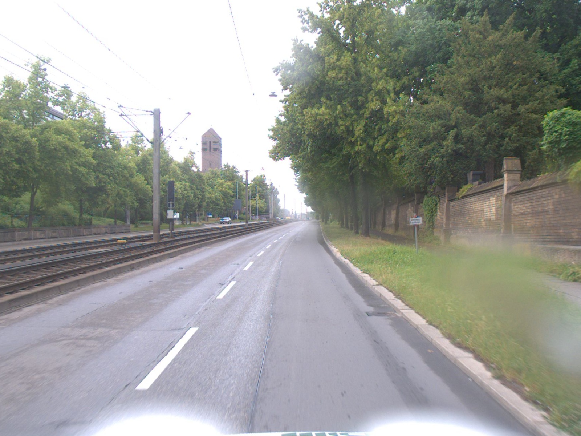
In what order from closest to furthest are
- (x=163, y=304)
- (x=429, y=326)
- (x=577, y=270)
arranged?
(x=429, y=326) → (x=163, y=304) → (x=577, y=270)

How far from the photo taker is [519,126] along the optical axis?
1048 inches

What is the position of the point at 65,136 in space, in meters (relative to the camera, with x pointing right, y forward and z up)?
(-17.09, 44.67, 5.86)

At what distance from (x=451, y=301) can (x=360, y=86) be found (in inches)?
1062

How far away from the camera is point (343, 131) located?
106 feet

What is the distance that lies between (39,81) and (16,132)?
27.2ft

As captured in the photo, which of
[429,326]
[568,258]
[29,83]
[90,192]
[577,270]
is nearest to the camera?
[429,326]

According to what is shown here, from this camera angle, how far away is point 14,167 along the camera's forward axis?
3799 cm

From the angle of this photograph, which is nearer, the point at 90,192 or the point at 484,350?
the point at 484,350

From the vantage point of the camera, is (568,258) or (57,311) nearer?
(57,311)

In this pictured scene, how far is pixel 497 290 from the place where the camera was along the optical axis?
9.54 metres

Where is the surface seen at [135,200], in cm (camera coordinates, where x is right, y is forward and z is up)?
(-1686, 6386, 181)

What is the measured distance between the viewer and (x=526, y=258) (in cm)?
1640

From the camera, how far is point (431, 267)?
1427cm

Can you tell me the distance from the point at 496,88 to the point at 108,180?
123 feet

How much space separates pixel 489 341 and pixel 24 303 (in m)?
7.50

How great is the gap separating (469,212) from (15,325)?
774 inches

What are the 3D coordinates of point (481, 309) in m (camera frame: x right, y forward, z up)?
(2.47, 7.57, -1.13)

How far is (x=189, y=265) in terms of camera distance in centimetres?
1828

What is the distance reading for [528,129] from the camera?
1062 inches

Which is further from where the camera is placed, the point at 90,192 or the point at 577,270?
the point at 90,192

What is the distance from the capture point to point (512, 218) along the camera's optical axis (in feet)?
62.1

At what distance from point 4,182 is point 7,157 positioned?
27.7ft
